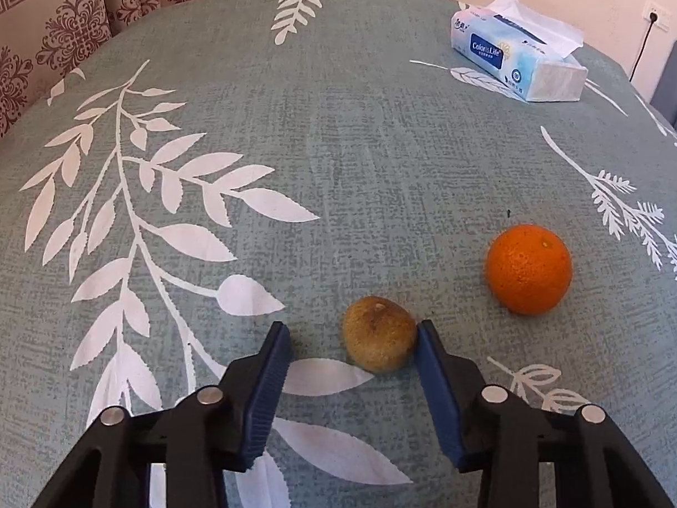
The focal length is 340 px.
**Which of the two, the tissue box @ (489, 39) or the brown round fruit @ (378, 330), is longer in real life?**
tissue box

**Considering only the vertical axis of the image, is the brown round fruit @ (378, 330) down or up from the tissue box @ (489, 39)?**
down

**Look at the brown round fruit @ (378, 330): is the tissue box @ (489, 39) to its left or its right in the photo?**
right

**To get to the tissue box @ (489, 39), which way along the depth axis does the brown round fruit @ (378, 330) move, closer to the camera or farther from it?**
farther

